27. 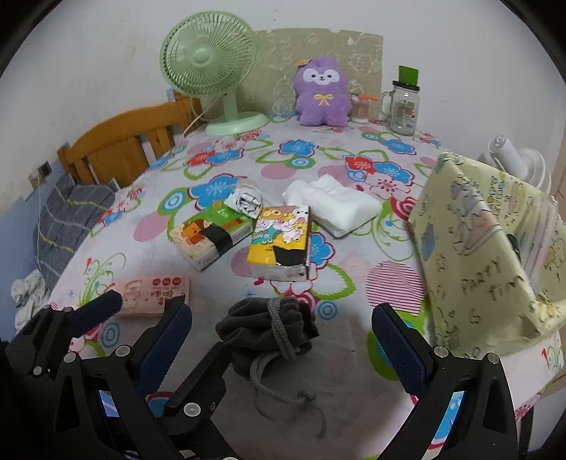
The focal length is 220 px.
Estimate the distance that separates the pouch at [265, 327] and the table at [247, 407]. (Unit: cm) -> Approximately 6.1 centimetres.
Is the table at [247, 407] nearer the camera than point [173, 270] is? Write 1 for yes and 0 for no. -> 1
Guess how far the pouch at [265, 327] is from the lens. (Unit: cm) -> Close to 12.3 centimetres.
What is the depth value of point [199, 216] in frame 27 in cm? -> The camera is 21.0 centimetres from point [199, 216] in frame 27.
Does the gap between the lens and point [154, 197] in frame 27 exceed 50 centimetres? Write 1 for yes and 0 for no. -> 0
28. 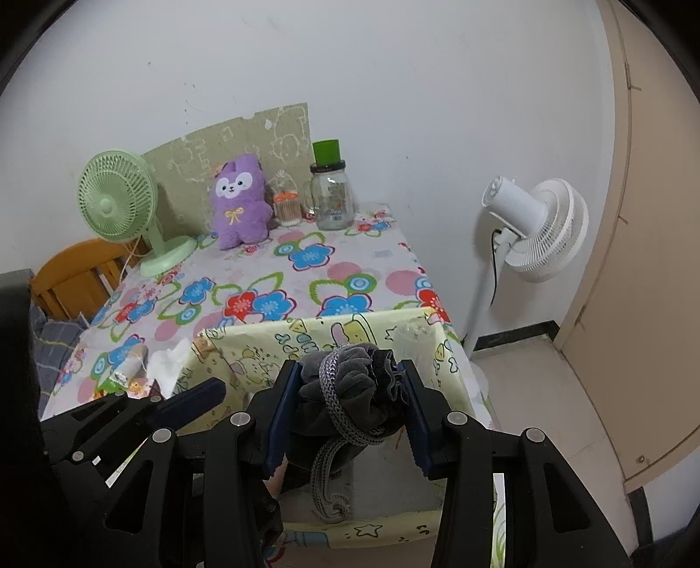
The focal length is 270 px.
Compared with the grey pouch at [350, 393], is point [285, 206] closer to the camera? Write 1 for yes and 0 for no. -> 0
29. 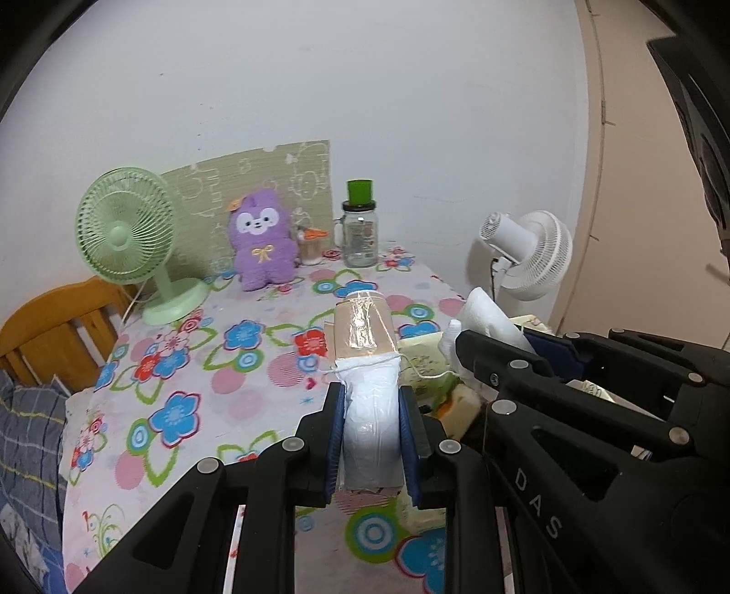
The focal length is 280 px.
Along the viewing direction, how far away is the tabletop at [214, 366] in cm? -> Depth: 36.9 centimetres.
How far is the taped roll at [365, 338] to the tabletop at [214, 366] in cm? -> Roughly 33.4 centimetres in a straight line.
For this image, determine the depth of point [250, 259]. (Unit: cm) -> It's roughly 52.1 centimetres from the lens.
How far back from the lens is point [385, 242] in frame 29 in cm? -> Somewhere near 73.0 centimetres.
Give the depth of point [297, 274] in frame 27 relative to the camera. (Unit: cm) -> Close to 17.3 centimetres.
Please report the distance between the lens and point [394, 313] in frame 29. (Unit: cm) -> Looks like 46.2 centimetres.
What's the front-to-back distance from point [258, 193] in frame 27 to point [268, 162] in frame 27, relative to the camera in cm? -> Something like 9.2 centimetres.
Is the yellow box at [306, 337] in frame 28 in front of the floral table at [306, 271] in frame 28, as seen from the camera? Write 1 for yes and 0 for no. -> 1
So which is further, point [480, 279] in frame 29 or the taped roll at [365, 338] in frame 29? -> Point [480, 279] in frame 29 is the more distant one.
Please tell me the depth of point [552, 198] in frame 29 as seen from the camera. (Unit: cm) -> Estimated at 85.3 centimetres.
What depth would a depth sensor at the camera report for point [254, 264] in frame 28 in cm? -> Looks like 48.1 centimetres.
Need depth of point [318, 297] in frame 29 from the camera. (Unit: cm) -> Around 51.0 centimetres.
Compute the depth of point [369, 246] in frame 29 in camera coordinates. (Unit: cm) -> It's about 58.3 centimetres away.
